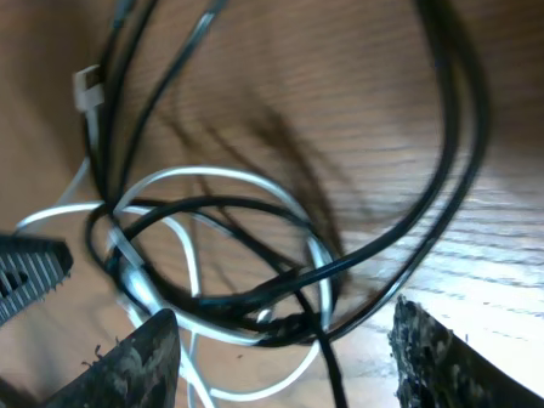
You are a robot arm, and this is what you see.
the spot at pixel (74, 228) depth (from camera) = 29.9 cm
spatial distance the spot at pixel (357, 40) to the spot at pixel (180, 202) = 12.3 cm
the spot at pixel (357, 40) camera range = 13.8 cm
